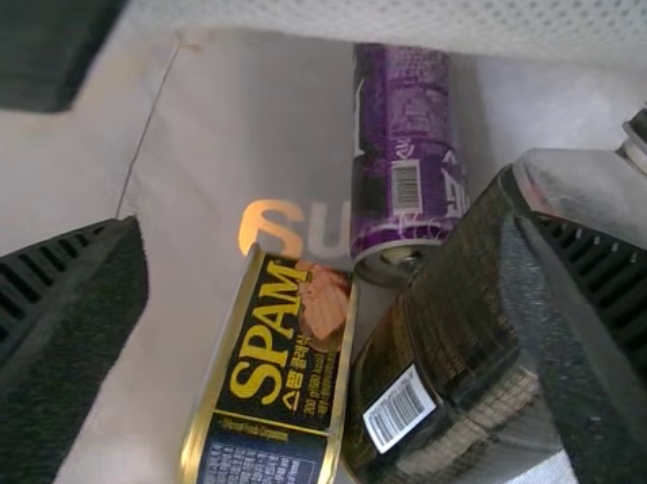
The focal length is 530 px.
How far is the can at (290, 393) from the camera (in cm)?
18.8
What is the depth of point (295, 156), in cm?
31.3
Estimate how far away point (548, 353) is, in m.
0.090
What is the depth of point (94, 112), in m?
0.344
